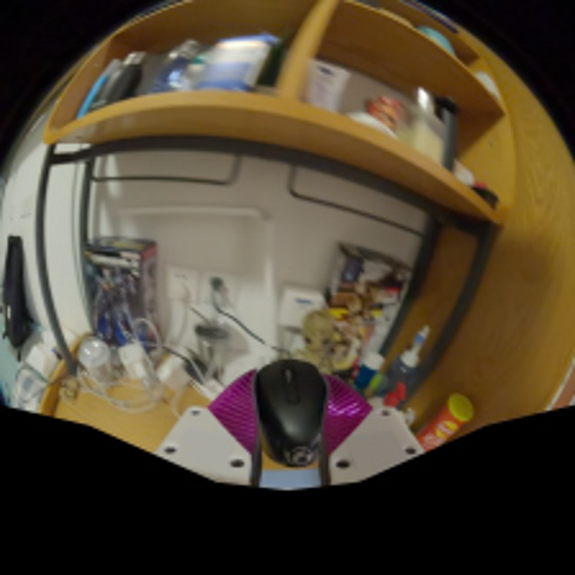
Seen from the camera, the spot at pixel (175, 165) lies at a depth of 41 cm.
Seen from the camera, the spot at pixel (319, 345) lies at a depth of 51 cm.
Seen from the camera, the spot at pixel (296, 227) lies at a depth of 52 cm.
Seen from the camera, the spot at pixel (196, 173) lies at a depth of 43 cm.
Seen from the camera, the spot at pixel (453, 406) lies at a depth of 30 cm.
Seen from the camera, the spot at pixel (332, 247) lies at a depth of 55 cm.
